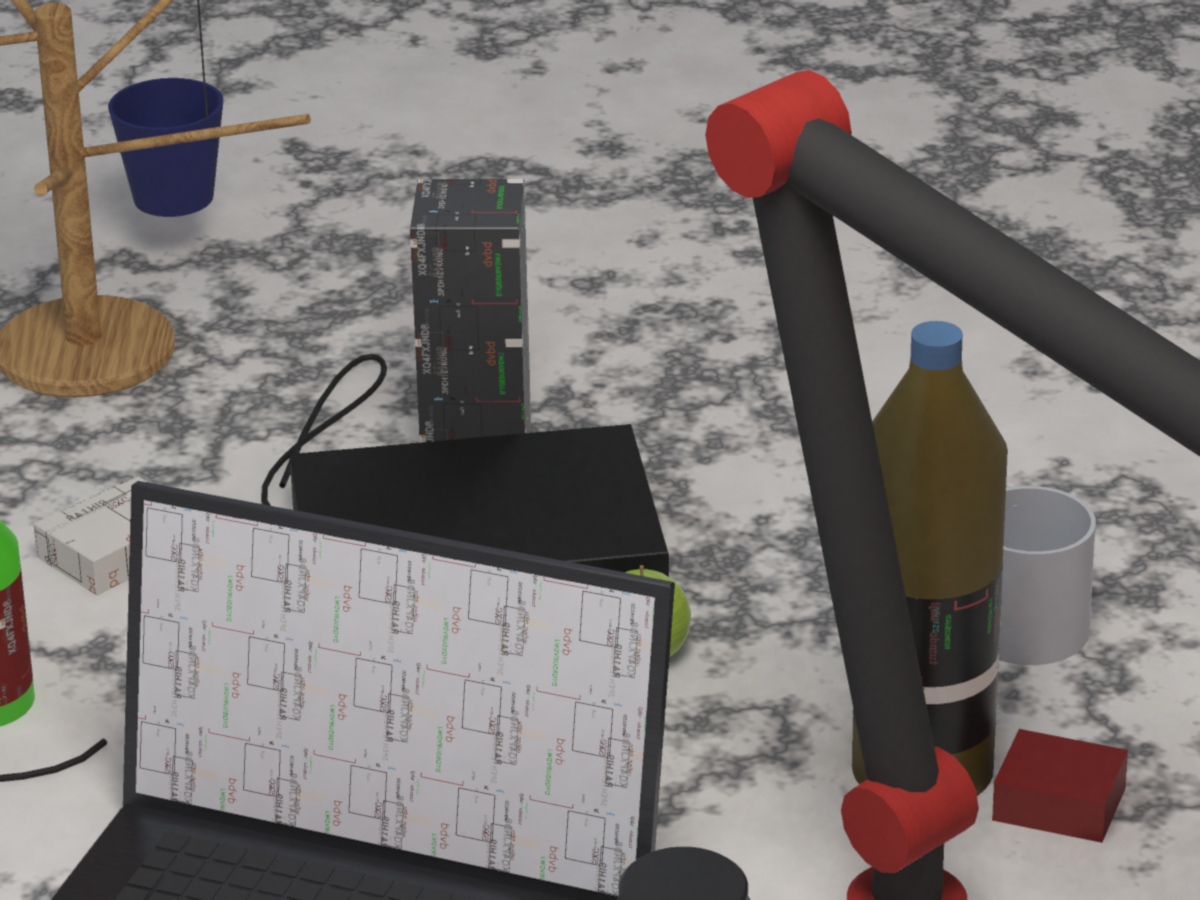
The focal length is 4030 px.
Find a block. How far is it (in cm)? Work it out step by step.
Location: (1060, 785)
Opposite edges: (998, 772), (1121, 797)
Span in the image = √((1121 − 998)² + (797 − 772)²) = 126 px
Physical span ≈ 7.7 cm
Distance = focal length × physical span / span in the image = 4030 × 7.7 / 126 = 246.3 cm
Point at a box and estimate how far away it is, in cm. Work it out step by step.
Location: (470, 308)
Opposite edges: (466, 179), (473, 437)
Span in the image = √((473 − 466)² + (437 − 179)²) = 258 px
Physical span ≈ 17.9 cm
Distance = focal length × physical span / span in the image = 4030 × 17.9 / 258 = 279.6 cm
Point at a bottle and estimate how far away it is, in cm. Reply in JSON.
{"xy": [947, 541], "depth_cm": 236.1}
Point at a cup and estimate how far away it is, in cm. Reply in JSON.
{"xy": [174, 166], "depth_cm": 299.4}
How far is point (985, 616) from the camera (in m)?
2.404
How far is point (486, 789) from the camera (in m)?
2.372
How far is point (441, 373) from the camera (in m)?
2.752
